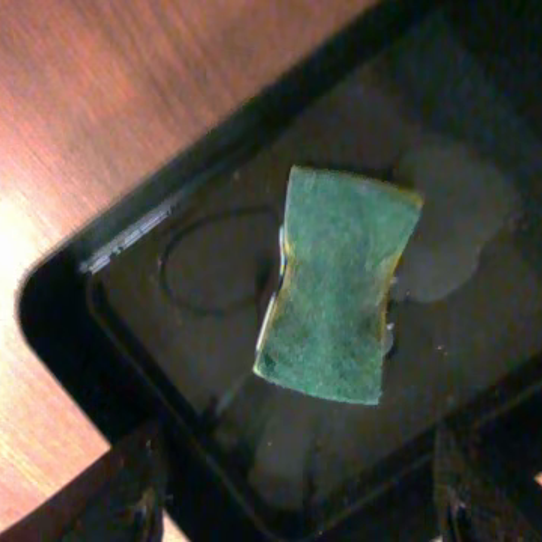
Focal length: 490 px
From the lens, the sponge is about 19.2 cm away.
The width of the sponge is 4.4 cm.
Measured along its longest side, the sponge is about 9.1 cm.
